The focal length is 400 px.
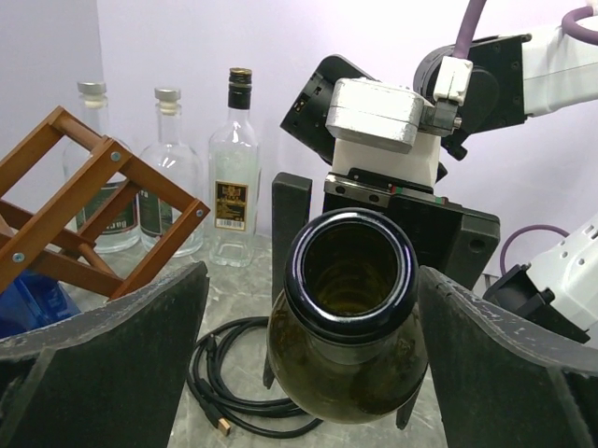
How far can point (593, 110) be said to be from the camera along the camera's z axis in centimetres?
52.9

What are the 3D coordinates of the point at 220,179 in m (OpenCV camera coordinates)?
(-0.105, -0.060, 0.558)

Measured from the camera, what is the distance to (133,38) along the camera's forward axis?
72.0 centimetres

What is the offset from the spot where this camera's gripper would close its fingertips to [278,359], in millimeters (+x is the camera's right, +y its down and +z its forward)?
(-13, 40, 25)

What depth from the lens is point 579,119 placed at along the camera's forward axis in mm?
539

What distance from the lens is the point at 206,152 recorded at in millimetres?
756

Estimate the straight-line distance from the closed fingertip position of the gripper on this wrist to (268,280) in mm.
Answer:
455

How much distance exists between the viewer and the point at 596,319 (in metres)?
0.328

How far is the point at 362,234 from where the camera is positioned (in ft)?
0.298

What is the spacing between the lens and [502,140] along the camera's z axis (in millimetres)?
582

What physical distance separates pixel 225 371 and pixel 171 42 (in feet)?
1.815

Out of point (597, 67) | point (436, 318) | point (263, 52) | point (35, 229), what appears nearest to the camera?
point (436, 318)

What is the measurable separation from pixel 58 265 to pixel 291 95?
44.1 cm

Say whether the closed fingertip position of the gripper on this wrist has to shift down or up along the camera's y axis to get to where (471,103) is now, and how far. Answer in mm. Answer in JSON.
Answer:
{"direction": "up", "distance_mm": 98}

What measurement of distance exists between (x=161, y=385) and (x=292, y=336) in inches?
2.60

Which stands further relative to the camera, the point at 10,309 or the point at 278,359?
the point at 10,309

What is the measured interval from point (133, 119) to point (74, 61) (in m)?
0.129

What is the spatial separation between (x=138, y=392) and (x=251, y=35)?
2.124 feet

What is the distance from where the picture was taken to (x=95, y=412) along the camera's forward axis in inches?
3.22

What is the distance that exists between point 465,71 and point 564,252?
0.250 metres

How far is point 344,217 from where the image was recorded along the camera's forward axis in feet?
0.292

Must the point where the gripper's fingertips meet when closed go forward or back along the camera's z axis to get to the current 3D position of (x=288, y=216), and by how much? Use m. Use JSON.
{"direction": "forward", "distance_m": 0.078}

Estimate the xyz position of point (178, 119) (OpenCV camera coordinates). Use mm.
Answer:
(-167, -146, 579)

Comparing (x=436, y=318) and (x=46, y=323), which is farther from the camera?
(x=46, y=323)

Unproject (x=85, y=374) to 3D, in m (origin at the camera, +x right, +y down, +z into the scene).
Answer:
(-0.040, 0.029, 0.078)

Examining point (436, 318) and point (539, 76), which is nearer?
point (436, 318)

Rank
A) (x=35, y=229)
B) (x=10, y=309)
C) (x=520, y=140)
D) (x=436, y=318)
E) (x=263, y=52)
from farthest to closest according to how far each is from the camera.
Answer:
(x=263, y=52) > (x=520, y=140) > (x=10, y=309) > (x=35, y=229) > (x=436, y=318)
